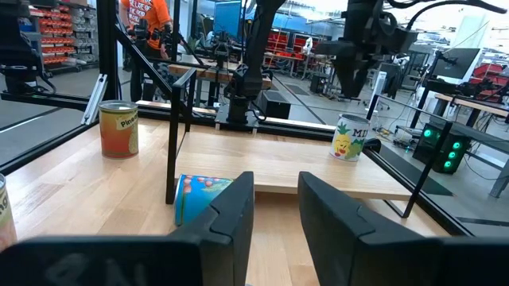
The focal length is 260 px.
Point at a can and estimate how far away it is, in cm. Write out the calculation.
Pixel: (117, 110)
Edge pixels: (117, 100), (119, 158)
Size in the image = sqrt((119 - 117)**2 + (158 - 100)**2) = 58 px
Real size ~ 11.0 cm
Depth = focal length * real size / size in the image = 260 * 11.0 / 58 = 49.3 cm
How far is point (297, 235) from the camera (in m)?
0.369
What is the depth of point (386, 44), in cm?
41.5
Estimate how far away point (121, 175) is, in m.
0.440
